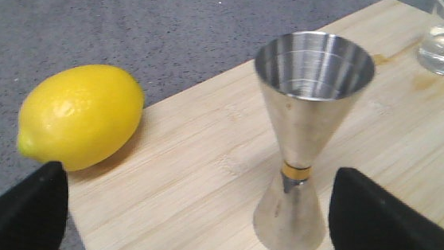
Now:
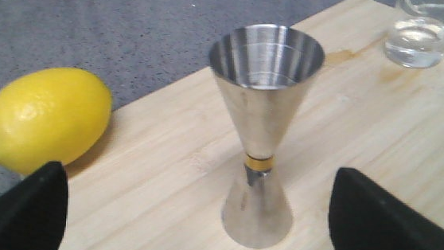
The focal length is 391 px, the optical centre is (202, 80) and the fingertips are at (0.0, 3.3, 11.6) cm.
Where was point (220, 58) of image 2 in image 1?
[265, 64]
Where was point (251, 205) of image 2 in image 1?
[286, 213]
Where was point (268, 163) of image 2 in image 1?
[306, 173]
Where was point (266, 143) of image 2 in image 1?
[306, 153]
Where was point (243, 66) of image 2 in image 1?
[286, 72]
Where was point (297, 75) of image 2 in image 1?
[343, 86]
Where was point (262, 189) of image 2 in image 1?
[297, 198]
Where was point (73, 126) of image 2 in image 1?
[108, 123]
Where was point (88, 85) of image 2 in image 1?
[123, 83]
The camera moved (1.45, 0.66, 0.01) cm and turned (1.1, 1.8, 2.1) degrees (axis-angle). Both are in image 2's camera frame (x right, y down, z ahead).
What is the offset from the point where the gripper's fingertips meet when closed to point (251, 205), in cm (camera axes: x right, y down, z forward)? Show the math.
In image 1: (286, 213)
Lens distortion: small
Without the rotation = (286, 213) rotated by (-1.1, -1.8, -2.1) degrees = (279, 218)
Disparity in x = 279 - 251 = 28 px
Pixels from centre = 279 - 202 = 77 px
Depth = (focal length * move right - pixels from centre * move ahead) / disparity = (391 * 1.45 - 77 * 0.01) / 28 = (566.95 - 0.77) / 28 = 566.18 / 28 = 20.2 cm
Right of the camera = (x - centre x) * depth / focal length = (251 - 202) * 20.2 / 391 = 2.5 cm
Down from the camera = (y - centre y) * depth / focal length = (205 - 80) * 20.2 / 391 = 6.5 cm
From the fingertips = (right, down, depth) - fingertips = (2.5, 6.5, 20.2) - (0.0, 3.3, 11.6) = (2.5, 3.2, 8.6) cm
Would the fingertips close on that exact spot? no
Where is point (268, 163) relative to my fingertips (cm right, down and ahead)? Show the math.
In image 1: (306, 173)
Lens distortion: small
Without the rotation = (306, 173) rotated by (-1.1, -1.8, -2.1) degrees = (297, 177)
Disparity in x = 297 - 268 = 29 px
Pixels from centre = 297 - 202 = 95 px
Depth = (focal length * move right - pixels from centre * move ahead) / disparity = (391 * 1.45 - 95 * 0.01) / 29 = (566.95 - 0.95) / 29 = 566 / 29 = 19.5 cm
Right of the camera = (x - centre x) * depth / focal length = (268 - 202) * 19.5 / 391 = 3.3 cm
Down from the camera = (y - centre y) * depth / focal length = (163 - 80) * 19.5 / 391 = 4.1 cm
From the fingertips = (right, down, depth) - fingertips = (3.3, 4.1, 19.5) - (0.0, 3.3, 11.6) = (3.3, 0.8, 7.9) cm
Would the fingertips close on that exact spot? no
